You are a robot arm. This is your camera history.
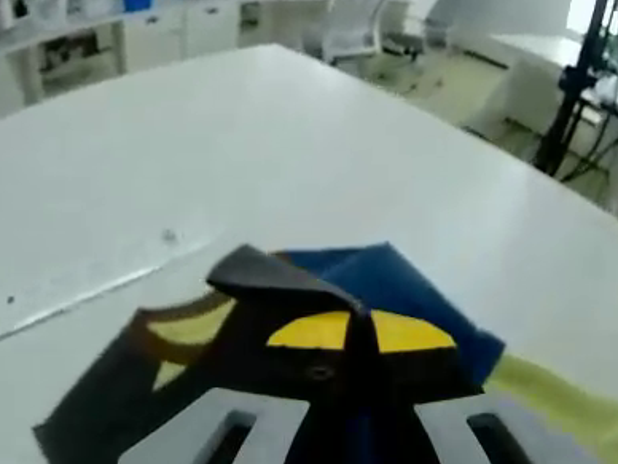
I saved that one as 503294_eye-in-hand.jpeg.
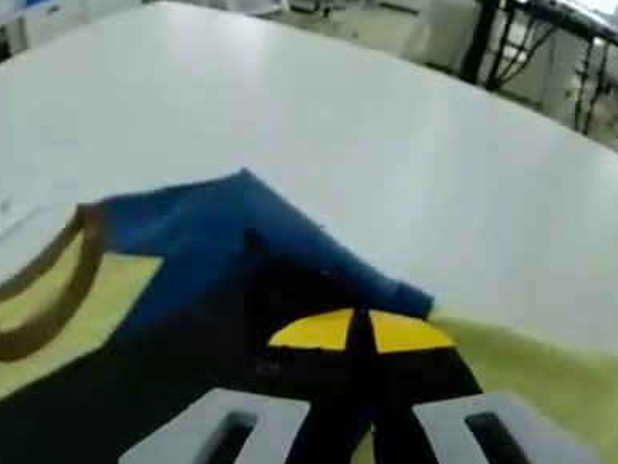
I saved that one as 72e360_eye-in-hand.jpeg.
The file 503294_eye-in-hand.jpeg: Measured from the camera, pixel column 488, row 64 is one hundred fifty inches away.
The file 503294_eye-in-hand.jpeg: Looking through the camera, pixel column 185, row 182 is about fifteen inches away.
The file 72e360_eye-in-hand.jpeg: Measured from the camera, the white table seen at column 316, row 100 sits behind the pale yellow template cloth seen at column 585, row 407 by eight inches.
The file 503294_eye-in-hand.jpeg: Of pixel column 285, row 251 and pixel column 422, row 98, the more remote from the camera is pixel column 422, row 98.
